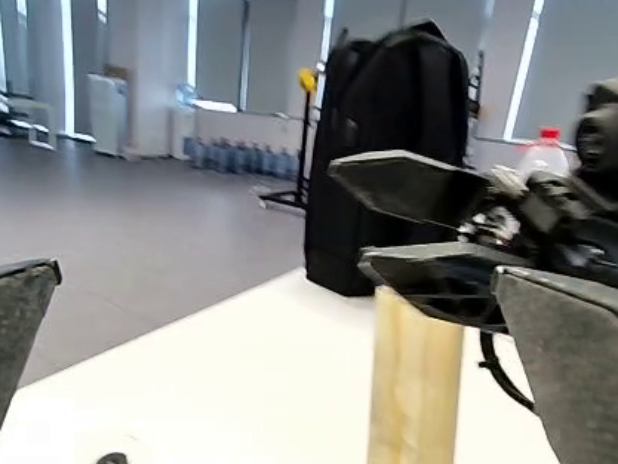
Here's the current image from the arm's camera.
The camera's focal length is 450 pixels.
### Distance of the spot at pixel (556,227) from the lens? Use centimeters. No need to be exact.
Approximately 20 cm.

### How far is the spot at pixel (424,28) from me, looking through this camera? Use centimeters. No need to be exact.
78 cm, roughly.

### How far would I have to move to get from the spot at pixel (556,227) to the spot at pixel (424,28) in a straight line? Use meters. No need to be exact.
Approximately 0.67 m.

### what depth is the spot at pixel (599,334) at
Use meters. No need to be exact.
Maybe 0.07 m.

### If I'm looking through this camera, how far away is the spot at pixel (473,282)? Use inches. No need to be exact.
The depth is 7 in.

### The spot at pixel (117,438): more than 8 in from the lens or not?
Yes

